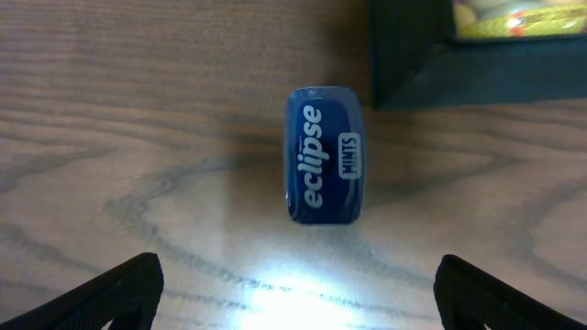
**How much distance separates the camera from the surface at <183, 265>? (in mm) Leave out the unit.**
161

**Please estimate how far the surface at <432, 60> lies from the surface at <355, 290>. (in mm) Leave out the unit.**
119

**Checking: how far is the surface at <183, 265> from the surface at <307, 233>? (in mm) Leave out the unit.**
69

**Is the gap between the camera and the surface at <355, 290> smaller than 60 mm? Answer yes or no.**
No.

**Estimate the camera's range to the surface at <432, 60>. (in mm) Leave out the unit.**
91

